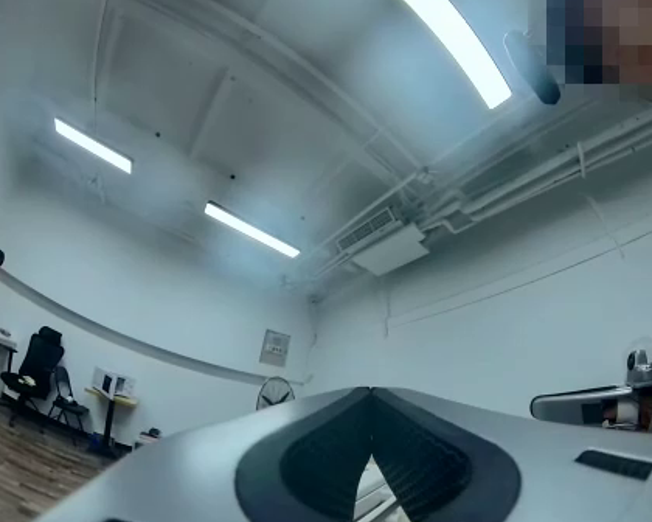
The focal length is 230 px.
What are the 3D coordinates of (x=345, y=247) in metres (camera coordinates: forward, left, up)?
(2.941, -0.239, 0.167)

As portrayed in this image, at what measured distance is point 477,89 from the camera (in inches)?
44.09

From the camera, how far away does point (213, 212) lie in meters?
2.578

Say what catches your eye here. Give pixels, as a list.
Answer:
- oven (382, 504)

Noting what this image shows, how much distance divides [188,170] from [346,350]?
3.339m

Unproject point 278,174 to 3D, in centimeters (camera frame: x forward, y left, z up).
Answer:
(282.7, 59.5, 104.5)

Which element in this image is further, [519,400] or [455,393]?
[455,393]

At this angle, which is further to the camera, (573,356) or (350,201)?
(350,201)

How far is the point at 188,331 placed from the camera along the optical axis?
3.299 metres

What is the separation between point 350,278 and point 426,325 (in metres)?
1.878

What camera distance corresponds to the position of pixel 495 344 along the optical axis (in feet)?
5.756

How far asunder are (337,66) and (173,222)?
3175mm

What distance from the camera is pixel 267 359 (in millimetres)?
3816

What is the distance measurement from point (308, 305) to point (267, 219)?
6.408 feet

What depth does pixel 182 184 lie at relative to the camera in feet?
9.879

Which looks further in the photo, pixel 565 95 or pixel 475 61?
pixel 565 95

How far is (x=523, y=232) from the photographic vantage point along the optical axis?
1930 mm

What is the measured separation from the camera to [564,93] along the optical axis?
1.248 m
